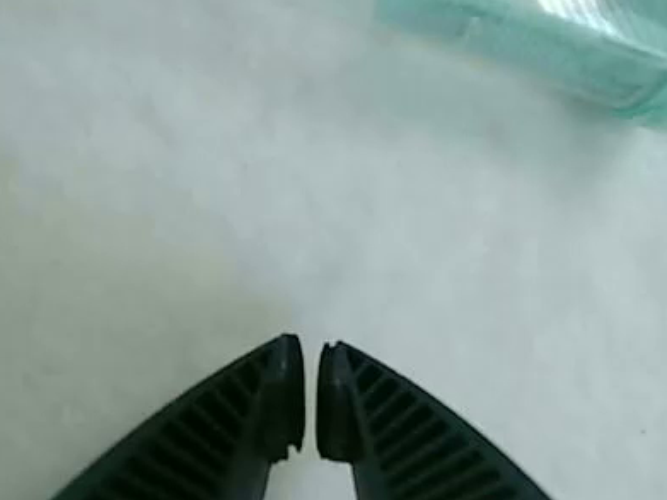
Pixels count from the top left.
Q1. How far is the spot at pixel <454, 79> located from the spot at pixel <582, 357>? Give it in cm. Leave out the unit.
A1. 7.6

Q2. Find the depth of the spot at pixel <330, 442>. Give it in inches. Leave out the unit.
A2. 5.1

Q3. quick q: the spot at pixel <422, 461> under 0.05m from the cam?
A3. Nope.

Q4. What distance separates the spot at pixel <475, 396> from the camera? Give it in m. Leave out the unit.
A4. 0.181

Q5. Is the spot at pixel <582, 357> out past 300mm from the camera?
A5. Nope.

